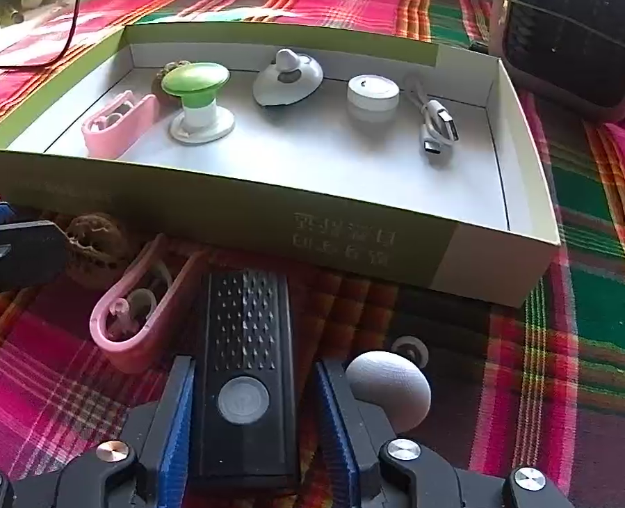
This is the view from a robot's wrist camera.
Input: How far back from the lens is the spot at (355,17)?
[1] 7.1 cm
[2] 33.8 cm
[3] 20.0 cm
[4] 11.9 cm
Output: 2
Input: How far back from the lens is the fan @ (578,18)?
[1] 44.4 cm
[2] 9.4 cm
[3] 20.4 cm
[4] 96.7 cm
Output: 3
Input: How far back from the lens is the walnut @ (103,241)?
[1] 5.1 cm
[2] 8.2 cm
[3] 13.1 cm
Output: 3
